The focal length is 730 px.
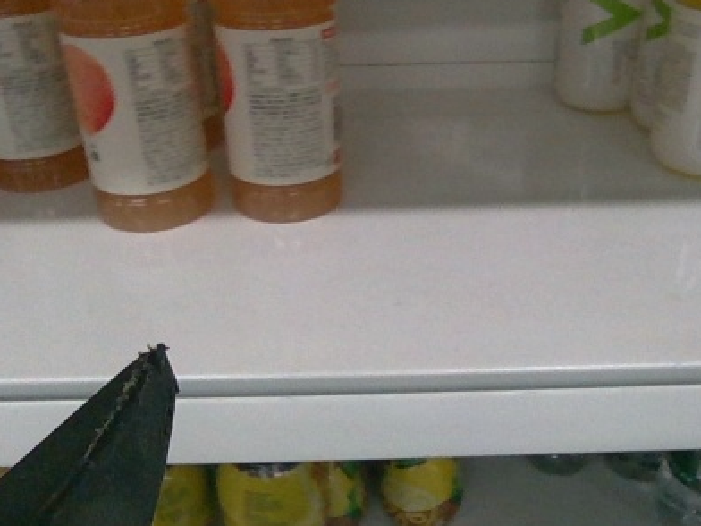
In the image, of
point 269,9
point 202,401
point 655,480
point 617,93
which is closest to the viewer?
point 202,401

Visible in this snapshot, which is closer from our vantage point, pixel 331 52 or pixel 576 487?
pixel 331 52

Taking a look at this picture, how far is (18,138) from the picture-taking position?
1.380 feet

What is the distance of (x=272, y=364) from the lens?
29.8 centimetres

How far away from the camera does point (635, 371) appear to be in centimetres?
28.5

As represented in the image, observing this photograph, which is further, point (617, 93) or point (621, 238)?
point (617, 93)

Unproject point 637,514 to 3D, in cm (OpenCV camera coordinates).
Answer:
(23.2, 20.3, 57.7)

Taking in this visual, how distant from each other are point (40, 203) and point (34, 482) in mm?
386

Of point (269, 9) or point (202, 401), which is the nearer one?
point (202, 401)

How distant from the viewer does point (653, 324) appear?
1.007 ft

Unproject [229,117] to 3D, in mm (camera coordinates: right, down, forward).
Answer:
(-62, -76, 375)

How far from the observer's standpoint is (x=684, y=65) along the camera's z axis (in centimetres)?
39.2

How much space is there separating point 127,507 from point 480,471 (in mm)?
570

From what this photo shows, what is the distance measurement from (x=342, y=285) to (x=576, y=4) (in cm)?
28.5

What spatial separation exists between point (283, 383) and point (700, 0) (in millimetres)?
301

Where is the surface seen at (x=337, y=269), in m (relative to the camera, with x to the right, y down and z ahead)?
(-0.006, 0.003, 0.356)

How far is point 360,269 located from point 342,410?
87mm

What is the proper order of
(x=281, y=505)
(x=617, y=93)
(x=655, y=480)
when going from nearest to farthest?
(x=281, y=505) → (x=617, y=93) → (x=655, y=480)

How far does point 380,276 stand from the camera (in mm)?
350

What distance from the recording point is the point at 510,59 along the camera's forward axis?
55.7 centimetres

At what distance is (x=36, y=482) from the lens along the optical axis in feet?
0.251

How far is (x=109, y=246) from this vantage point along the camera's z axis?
38.3cm

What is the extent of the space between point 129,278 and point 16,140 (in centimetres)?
13.2
